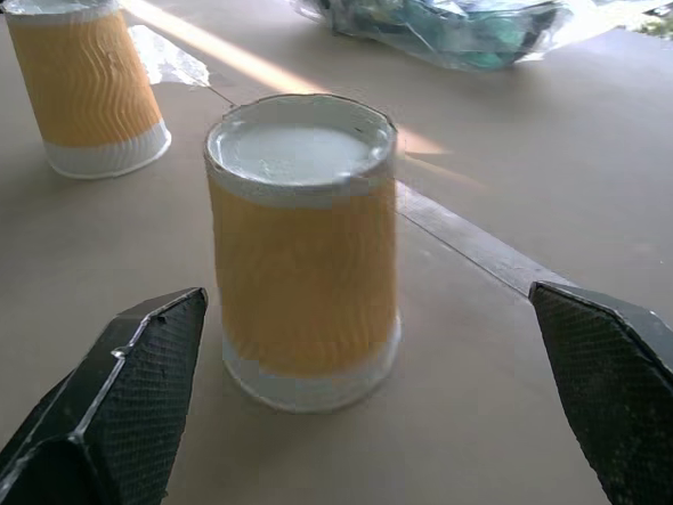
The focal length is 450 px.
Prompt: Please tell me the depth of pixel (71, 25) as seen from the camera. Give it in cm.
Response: 20.9 centimeters

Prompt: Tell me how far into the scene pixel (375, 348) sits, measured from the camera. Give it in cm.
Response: 15.4 centimeters

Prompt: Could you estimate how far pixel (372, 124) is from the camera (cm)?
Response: 13.2 centimeters

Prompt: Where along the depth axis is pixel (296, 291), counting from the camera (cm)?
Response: 12.8 centimeters

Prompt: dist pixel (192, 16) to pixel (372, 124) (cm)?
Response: 44.4 centimeters

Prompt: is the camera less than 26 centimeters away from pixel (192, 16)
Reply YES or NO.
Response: NO

